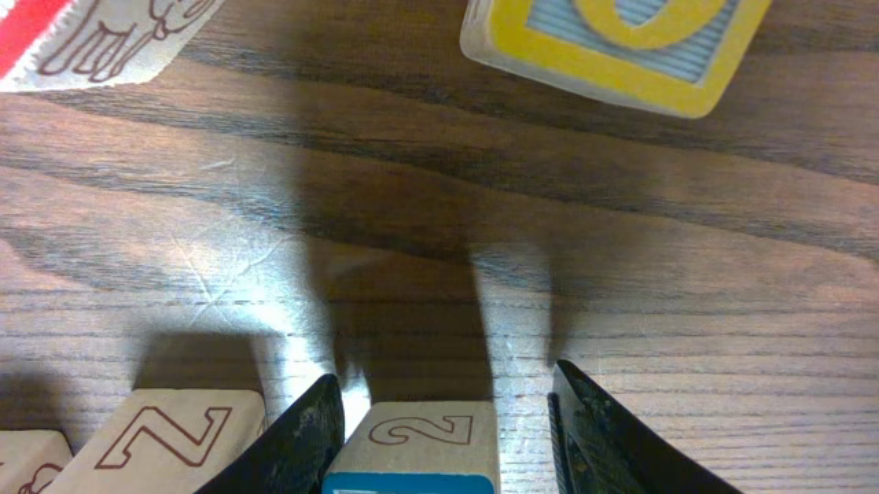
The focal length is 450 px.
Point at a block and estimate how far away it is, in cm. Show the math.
Pixel: (419, 448)
Edges: (344, 448), (496, 448)
Size in the image = 496 - 344 = 152 px
Physical size ≈ 2.9 cm
Depth = focal length * physical size / size in the image = 450 * 2.9 / 152 = 8.6 cm
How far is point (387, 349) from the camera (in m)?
0.10
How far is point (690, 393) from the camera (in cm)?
10.7
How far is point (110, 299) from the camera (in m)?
0.09
